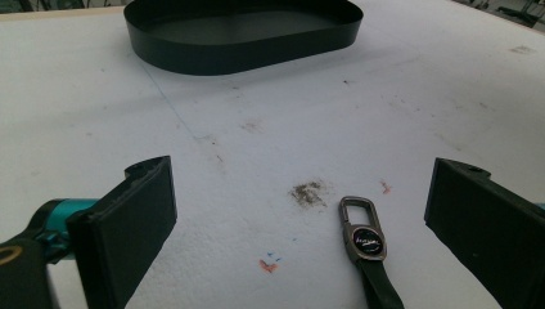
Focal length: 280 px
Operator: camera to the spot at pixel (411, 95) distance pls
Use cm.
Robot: 28.6 centimetres.
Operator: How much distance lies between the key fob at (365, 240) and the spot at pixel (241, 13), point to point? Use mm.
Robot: 351 millimetres.
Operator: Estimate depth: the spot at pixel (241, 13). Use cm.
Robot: 38.6 centimetres.
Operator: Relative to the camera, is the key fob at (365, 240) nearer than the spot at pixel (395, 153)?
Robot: Yes.
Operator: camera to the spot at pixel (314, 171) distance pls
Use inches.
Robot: 7.6 inches.
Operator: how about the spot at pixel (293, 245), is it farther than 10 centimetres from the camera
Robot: Yes.
